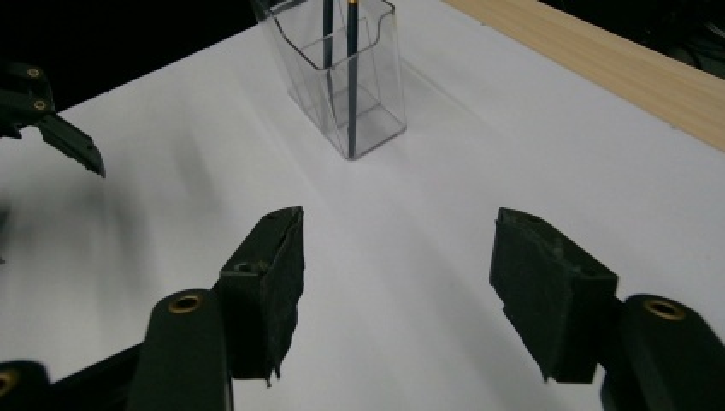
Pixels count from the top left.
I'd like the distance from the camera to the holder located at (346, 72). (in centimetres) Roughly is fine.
approx. 24 cm

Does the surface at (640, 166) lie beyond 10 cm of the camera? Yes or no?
yes

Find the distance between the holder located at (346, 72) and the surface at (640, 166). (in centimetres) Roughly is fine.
approx. 21 cm

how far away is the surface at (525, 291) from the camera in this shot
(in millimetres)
approx. 84 mm

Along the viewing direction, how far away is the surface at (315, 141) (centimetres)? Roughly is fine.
approx. 32 cm

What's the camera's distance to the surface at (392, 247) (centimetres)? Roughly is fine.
approx. 25 cm

